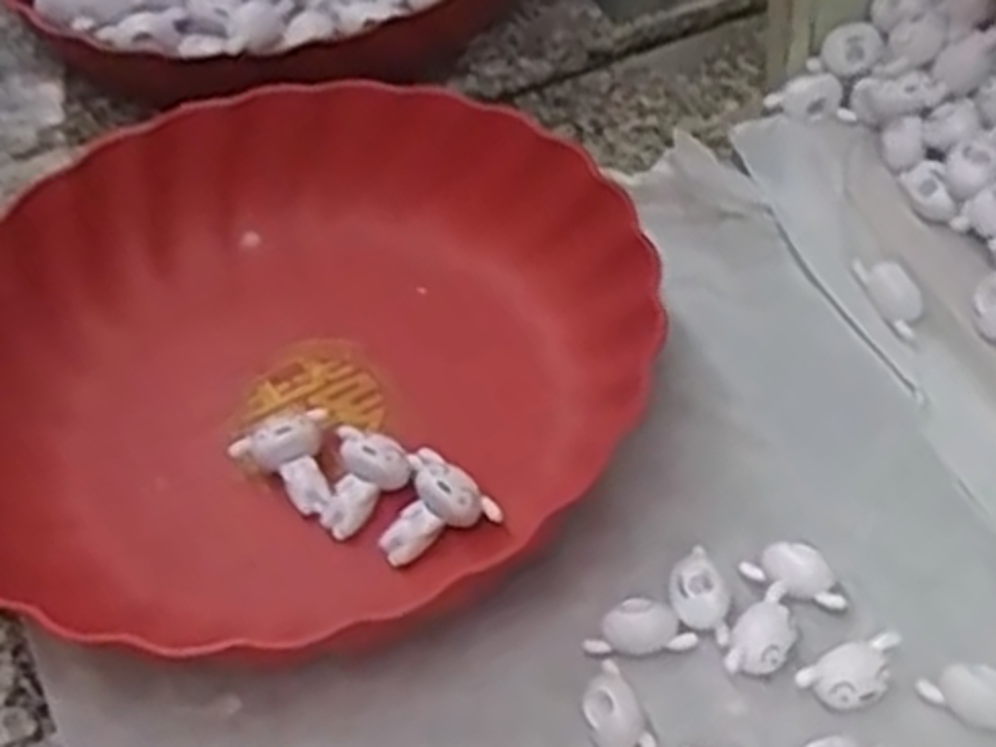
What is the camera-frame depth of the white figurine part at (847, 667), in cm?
39.2
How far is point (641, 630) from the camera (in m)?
0.400
